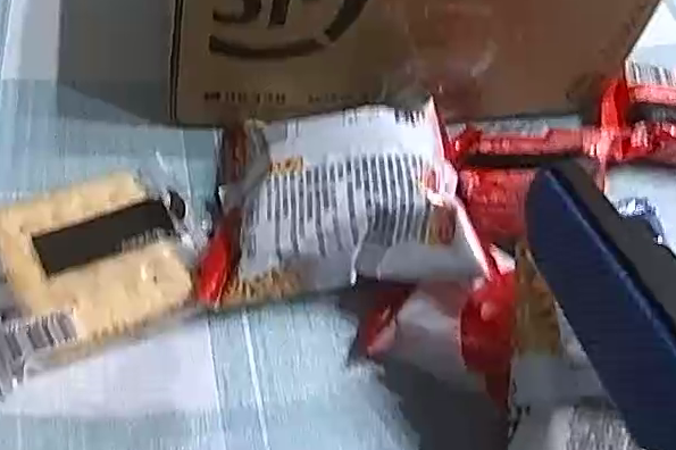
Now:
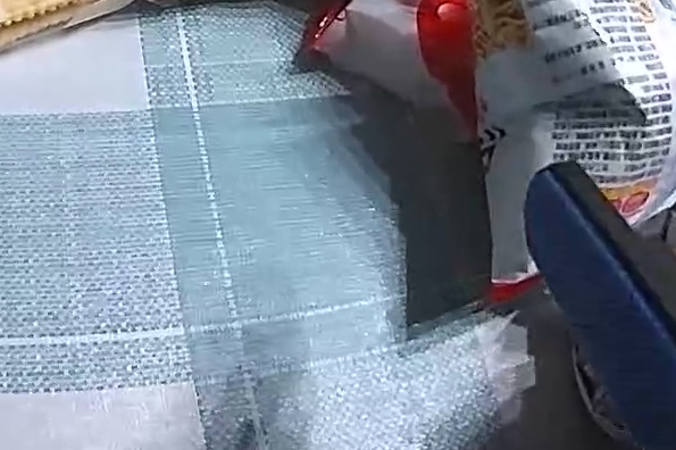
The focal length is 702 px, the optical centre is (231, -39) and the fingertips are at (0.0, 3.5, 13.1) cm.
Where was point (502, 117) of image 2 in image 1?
[529, 398]
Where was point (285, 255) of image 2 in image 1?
out of view
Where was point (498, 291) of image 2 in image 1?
out of view
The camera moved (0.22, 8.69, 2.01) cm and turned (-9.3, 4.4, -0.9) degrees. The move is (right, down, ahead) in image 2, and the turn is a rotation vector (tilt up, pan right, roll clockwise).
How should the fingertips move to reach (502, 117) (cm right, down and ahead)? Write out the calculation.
Match in image 1: (529, 398)
Lens distortion: too large to triangulate
Depth ~ 19.0 cm
Right of the camera ~ 7.9 cm
Down from the camera ~ 4.6 cm
Offset = (right, down, depth) - fingertips = (7.9, 4.6, 19.0) - (0.0, 3.5, 13.1) = (7.9, 1.1, 5.9) cm
Between the fingers? no
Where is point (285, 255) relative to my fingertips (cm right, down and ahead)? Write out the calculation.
Match in image 1: out of view, so can't triangulate
Depth ~ 21.8 cm
Right of the camera ~ 1.8 cm
Down from the camera ~ 9.8 cm
Offset = (right, down, depth) - fingertips = (1.8, 9.8, 21.8) - (0.0, 3.5, 13.1) = (1.8, 6.3, 8.7) cm
Between the fingers? no
